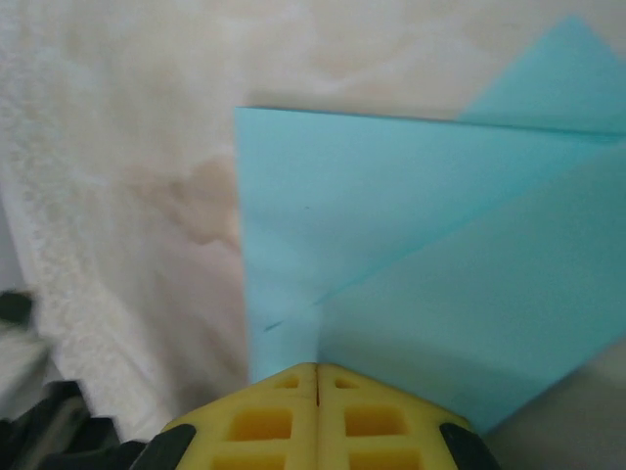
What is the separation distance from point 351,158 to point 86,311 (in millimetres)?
284

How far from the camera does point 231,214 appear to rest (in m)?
0.11

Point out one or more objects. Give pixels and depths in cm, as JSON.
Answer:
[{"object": "paper", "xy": [391, 246], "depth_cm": 7.0}]

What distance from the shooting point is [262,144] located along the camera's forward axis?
0.09 m

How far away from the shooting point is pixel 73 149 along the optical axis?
0.672 ft

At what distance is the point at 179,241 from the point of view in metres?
0.14

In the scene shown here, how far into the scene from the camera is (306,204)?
8.3cm

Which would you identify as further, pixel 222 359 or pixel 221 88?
pixel 222 359

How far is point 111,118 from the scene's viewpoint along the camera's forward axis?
6.11 inches

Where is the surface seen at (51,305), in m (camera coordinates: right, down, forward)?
(-0.284, 0.072, 0.413)

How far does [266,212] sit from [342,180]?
2.7 centimetres

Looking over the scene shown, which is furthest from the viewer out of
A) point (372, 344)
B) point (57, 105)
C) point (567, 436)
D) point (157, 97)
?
point (57, 105)

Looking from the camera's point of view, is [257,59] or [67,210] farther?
[67,210]

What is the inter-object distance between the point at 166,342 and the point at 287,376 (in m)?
0.11

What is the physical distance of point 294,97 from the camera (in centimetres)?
8.0

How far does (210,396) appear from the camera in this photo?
0.15 meters

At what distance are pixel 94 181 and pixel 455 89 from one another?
189 millimetres

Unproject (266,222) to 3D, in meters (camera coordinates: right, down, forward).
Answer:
(-0.012, -0.004, 0.096)
